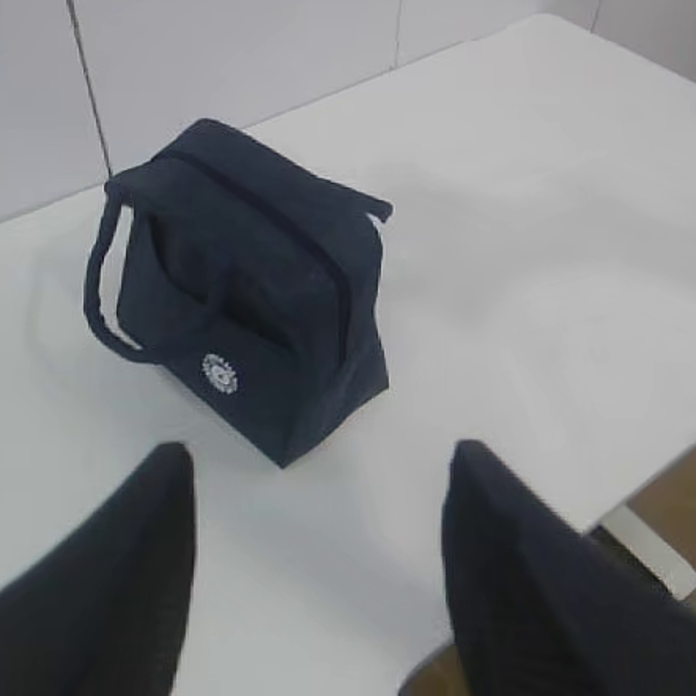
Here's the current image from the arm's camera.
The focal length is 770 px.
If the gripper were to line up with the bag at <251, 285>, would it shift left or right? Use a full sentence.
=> Aligning the TCP with the bag at <251, 285> requires a shift to the left.
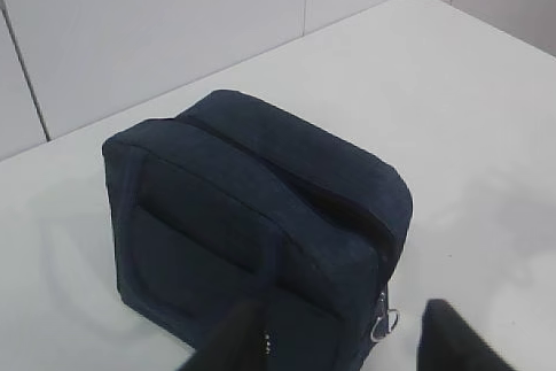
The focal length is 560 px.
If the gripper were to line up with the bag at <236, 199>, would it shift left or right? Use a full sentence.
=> Aligning the TCP with the bag at <236, 199> requires a shift to the left.
